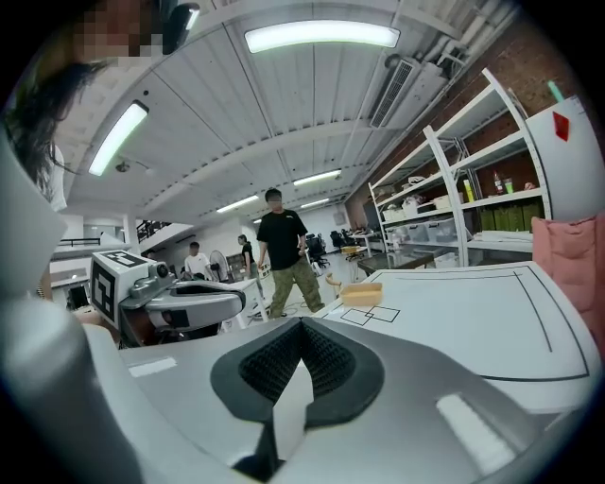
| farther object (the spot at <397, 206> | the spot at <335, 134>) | The spot at <397, 206>. |
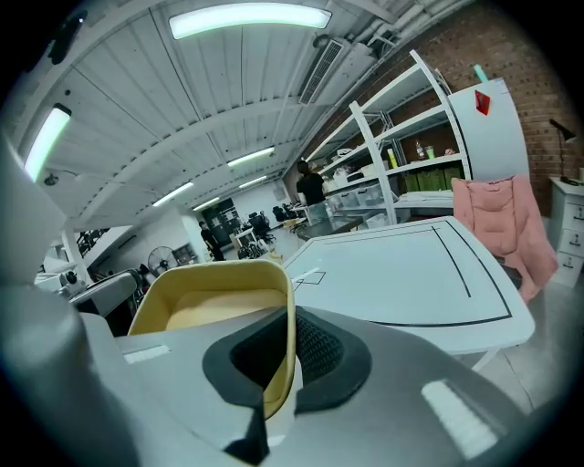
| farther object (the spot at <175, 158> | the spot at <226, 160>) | The spot at <226, 160>. |
